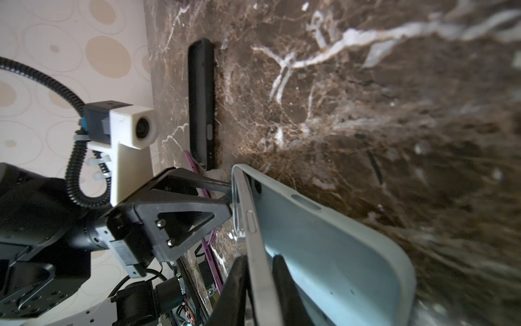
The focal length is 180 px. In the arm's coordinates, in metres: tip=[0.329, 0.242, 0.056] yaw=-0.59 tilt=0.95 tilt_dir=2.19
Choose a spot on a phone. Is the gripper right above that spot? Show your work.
Phone: at (259, 253)
Spot straight below the gripper: (314, 233)
Gap right in the picture ≈ 0.011 m, ignoring height (the point only appears left of the landing spot because of the viewpoint)
Gap up in the picture ≈ 0.016 m, ignoring height (the point only appears below the landing spot because of the viewpoint)
Picture right, in the arm's axes = (cos(yaw), sin(yaw)) = (cos(-0.59), sin(-0.59)) = (0.831, -0.556)
Picture up, in the arm's axes = (-sin(yaw), cos(yaw)) = (0.556, 0.831)
Move = gap right · picture right + gap up · picture up = 0.011 · (0.831, -0.556) + 0.016 · (0.556, 0.831) = (0.018, 0.007) m
Target = tip + move = (0.329, 0.242) + (0.018, 0.007) = (0.347, 0.249) m
Distance to move = √(0.018² + 0.007²) = 0.019 m
Lined up (within 0.02 m)? 0.019 < 0.02, so yes
